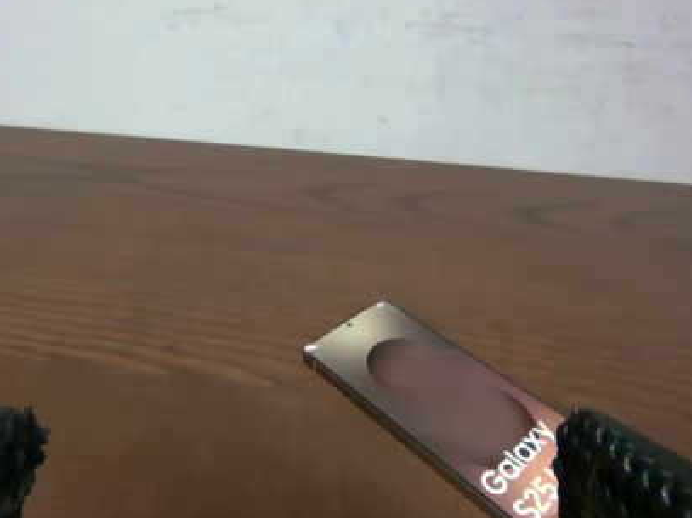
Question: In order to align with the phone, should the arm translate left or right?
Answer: right

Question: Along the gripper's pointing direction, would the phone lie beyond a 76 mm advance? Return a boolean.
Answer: true

